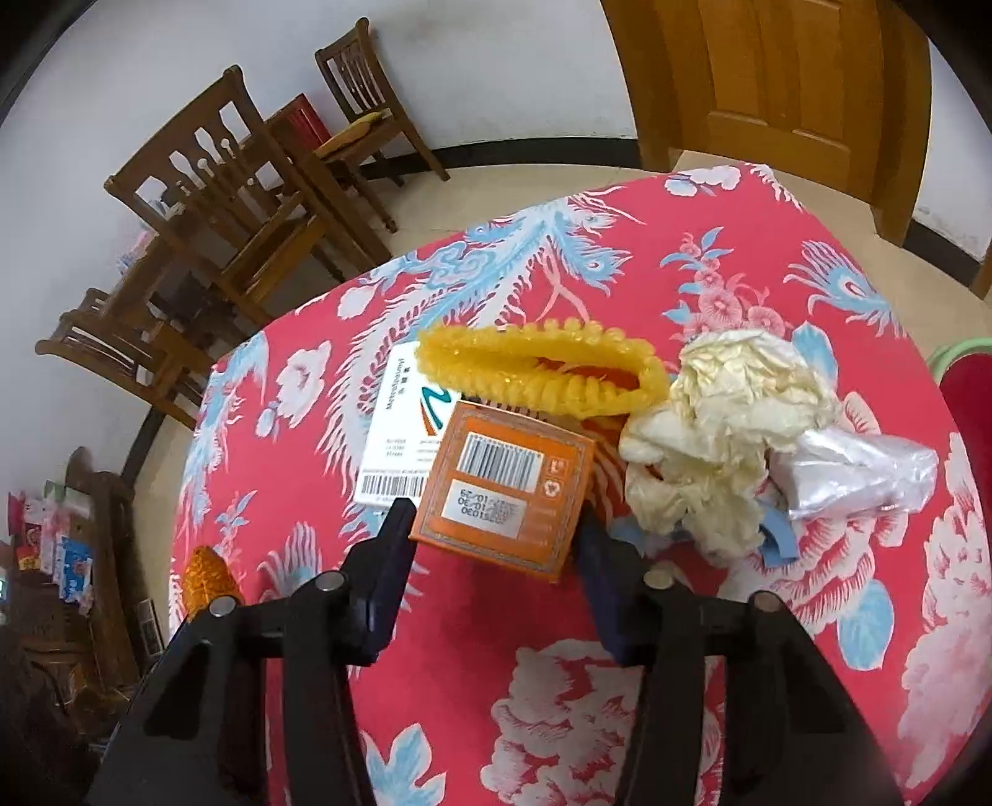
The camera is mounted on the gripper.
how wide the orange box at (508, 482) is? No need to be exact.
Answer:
4 centimeters
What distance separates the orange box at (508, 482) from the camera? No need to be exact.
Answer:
10 centimeters
